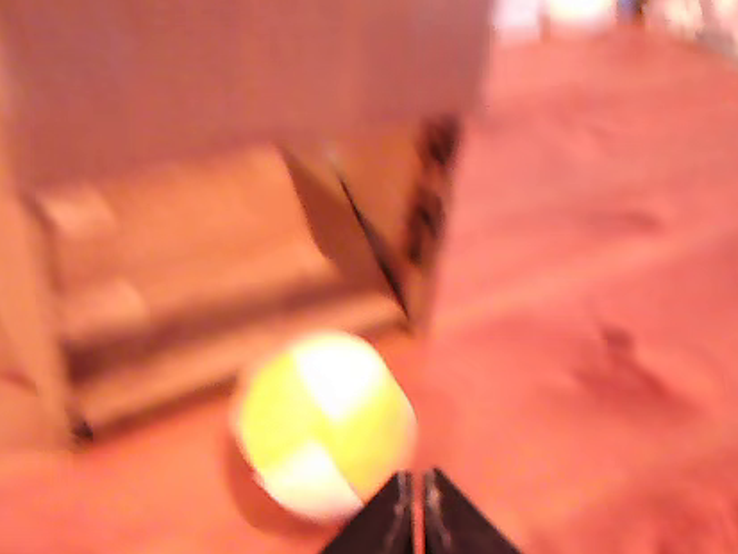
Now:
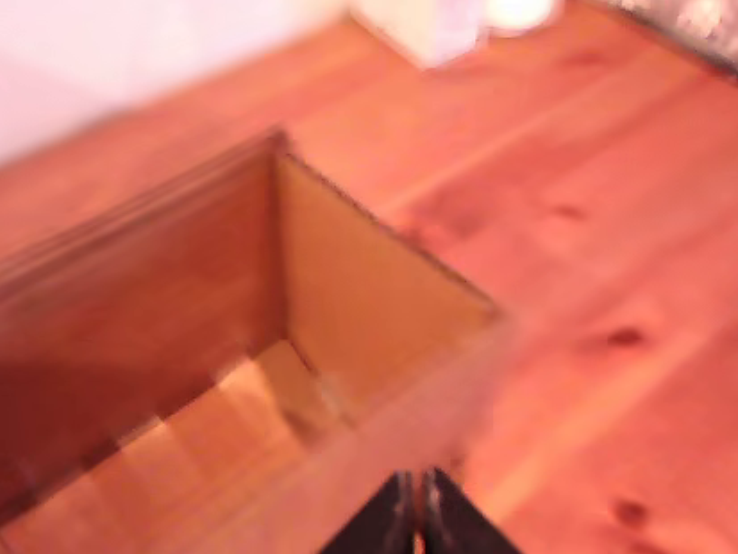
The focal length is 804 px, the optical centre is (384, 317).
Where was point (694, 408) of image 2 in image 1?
[700, 277]
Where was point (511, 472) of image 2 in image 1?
[498, 288]
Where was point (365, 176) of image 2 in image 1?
hidden
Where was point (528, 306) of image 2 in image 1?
[542, 180]
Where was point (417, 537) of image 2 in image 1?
on the gripper
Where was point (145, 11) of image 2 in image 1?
out of view
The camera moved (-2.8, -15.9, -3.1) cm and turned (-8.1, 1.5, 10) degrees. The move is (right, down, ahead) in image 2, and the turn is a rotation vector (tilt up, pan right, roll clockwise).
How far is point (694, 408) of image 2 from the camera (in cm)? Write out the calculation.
Same point in image 1: (700, 277)
Lens distortion: small
Without the rotation = (700, 277) rotated by (8.1, -1.5, -10) degrees = (661, 109)
Parallax in y = 109 - 408 = -299 px
Pixels from centre = 109 - 317 = -208 px
Depth = (focal length × move down - pixels from centre × move ahead) / parallax = (804 × (-15.9) - (-208) × (-3.1)) / (-299) = (-12783.6 - 644.8) / (-299) = -13428.4 / (-299) = 44.9 cm
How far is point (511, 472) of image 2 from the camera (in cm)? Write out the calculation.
Same point in image 1: (498, 288)
Lens distortion: small
Without the rotation = (498, 288) rotated by (8.1, -1.5, -10) degrees = (462, 156)
Parallax in y = 156 - 472 = -316 px
Pixels from centre = 156 - 317 = -161 px
Depth = (focal length × move down - pixels from centre × move ahead) / parallax = (804 × (-15.9) - (-161) × (-3.1)) / (-316) = (-12783.6 - 499.1) / (-316) = -13282.7 / (-316) = 42.0 cm
